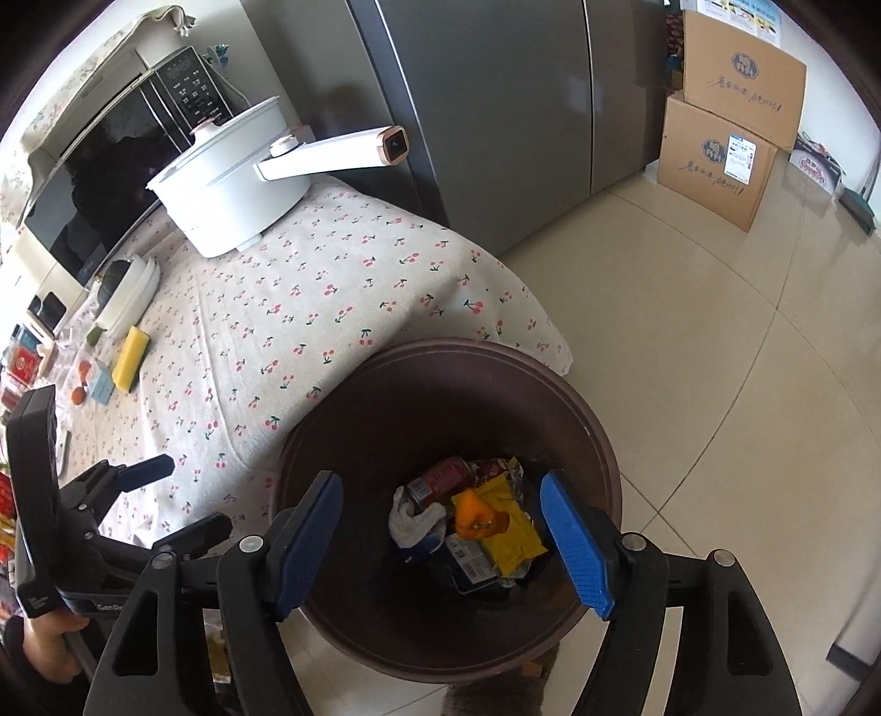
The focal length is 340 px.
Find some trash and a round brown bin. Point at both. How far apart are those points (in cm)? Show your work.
Trash: at (414, 533), depth ≈ 40.4 cm
Round brown bin: at (420, 403), depth ≈ 32.9 cm
Offset in the image plane ≈ 17.1 cm
Depth offset = 40.4 − 32.9 = 7.5 cm
Straight-line distance = √(offset in the image plane² + depth offset²) = √(17.1² + 7.5²) = 18.7 cm
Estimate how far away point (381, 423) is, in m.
0.32
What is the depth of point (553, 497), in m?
0.10
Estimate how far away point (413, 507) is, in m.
0.42
